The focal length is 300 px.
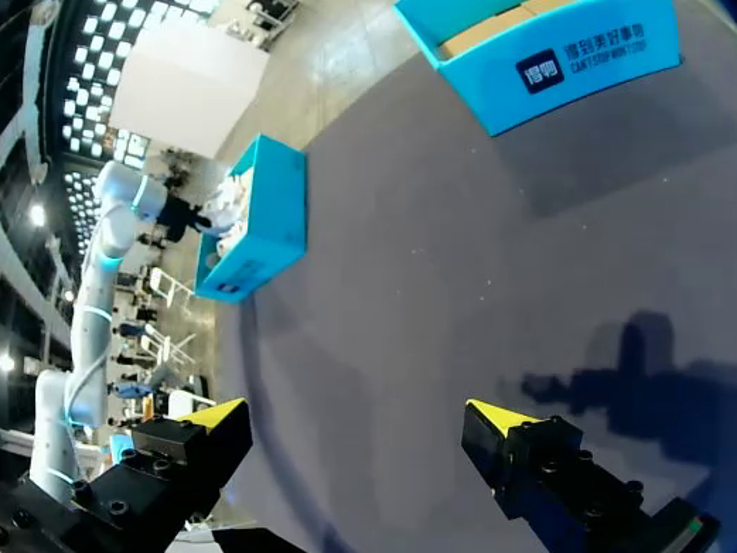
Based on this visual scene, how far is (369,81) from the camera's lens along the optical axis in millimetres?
2119

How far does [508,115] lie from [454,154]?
10.5 centimetres

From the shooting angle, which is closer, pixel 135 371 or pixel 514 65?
pixel 514 65

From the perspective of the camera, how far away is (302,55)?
3.597 m

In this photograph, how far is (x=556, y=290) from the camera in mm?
270

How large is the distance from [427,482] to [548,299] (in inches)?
10.58

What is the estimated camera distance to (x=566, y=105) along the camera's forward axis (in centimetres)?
28.1

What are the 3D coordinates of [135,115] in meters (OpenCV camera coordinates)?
(-4.606, -3.375, 3.933)

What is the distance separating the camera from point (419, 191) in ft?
1.415

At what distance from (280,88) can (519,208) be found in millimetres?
4619

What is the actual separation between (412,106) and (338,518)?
0.750m

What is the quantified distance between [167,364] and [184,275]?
1.994 m

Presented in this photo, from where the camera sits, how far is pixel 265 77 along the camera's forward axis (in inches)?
184.93

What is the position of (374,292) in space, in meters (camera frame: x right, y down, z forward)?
(0.009, 0.024, 0.452)

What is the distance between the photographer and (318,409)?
481 millimetres

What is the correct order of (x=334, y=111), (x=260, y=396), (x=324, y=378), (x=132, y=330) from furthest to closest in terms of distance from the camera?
1. (x=132, y=330)
2. (x=334, y=111)
3. (x=260, y=396)
4. (x=324, y=378)

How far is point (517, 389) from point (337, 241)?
39.2 cm

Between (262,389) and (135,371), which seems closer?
(262,389)

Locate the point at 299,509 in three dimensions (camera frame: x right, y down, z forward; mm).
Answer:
(-140, 478, 461)

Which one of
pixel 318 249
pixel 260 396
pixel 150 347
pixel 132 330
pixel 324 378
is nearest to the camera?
pixel 324 378

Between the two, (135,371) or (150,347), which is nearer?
(150,347)

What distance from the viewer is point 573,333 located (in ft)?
0.809

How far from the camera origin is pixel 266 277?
688 mm
